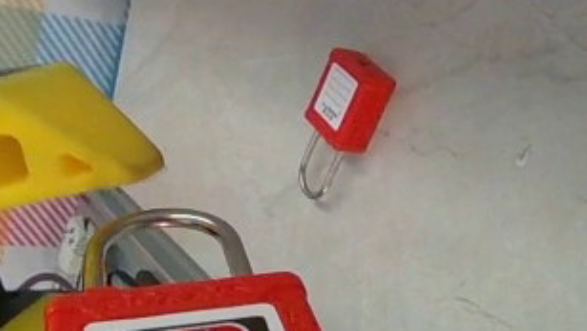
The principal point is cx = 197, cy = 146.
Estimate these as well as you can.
in camera coordinates (x right, y up, z forward), what is the position of the red padlock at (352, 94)? use cm.
(8.2, 2.7, 39.5)
